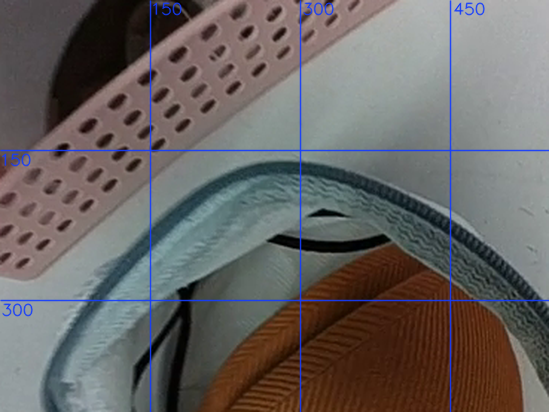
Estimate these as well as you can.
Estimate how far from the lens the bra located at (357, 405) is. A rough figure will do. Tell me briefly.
Roughly 129 mm.
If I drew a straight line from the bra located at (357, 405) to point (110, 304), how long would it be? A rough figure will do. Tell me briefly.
About 70 mm, straight-line.
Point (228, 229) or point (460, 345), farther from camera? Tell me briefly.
Point (460, 345).
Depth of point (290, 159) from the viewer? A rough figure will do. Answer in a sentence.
That's 253 mm.
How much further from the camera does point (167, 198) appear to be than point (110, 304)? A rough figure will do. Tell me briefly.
147 mm more distance.
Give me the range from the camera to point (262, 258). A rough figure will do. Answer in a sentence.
Its depth is about 235 mm.
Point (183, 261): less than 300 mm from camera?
Yes.
